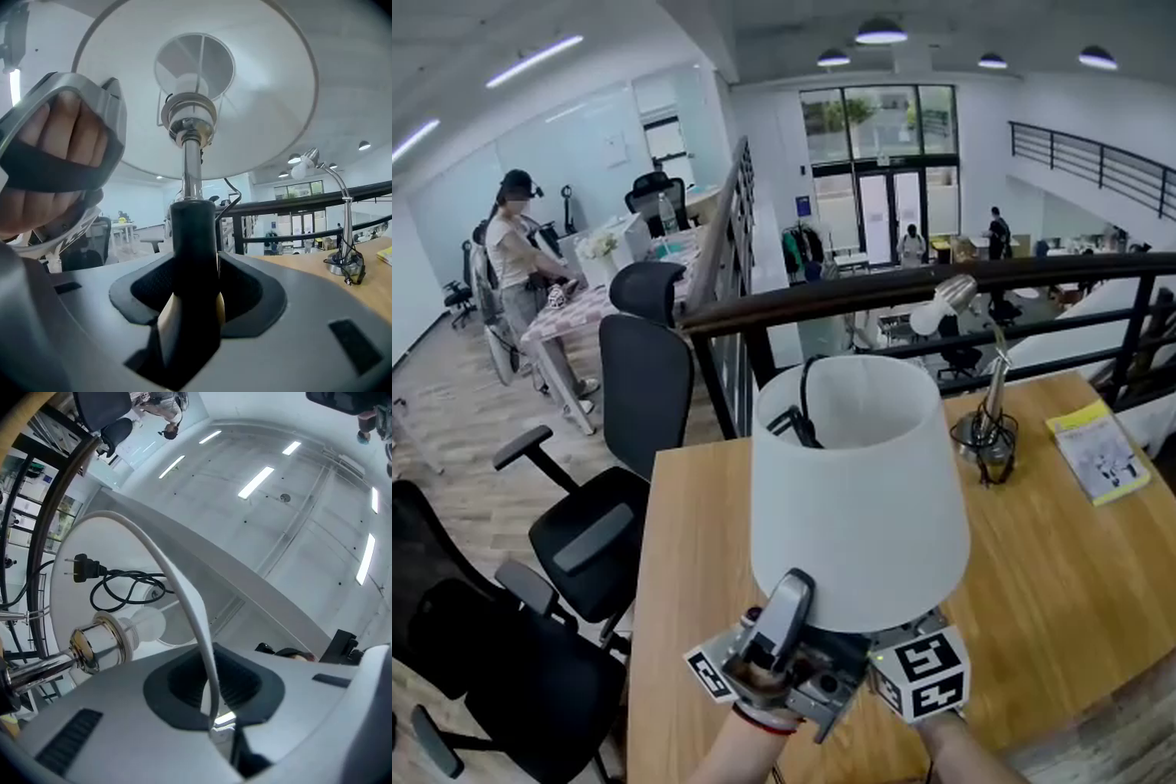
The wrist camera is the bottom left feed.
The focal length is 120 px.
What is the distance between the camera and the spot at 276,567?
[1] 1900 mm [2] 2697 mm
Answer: 1
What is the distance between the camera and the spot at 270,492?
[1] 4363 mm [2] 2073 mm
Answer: 2
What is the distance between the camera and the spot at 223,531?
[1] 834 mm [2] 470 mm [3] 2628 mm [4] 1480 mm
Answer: 3
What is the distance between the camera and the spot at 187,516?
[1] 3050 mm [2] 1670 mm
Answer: 1
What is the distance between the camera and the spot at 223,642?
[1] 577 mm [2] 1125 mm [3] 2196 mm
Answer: 3
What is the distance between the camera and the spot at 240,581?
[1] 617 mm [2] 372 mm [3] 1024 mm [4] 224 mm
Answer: 3
